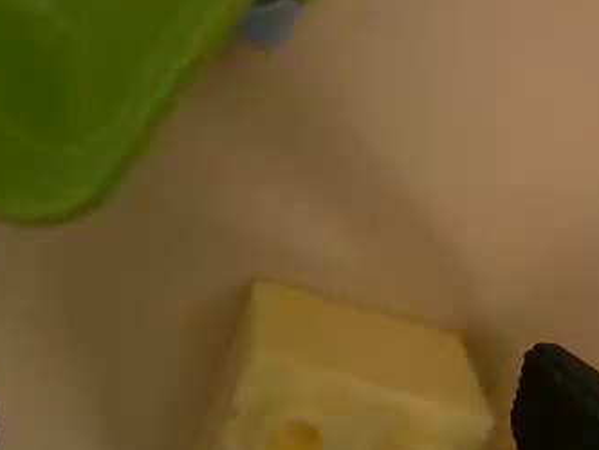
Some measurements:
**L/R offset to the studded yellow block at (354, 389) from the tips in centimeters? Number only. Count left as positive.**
-1.2

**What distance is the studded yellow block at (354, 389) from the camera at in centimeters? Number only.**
8.8

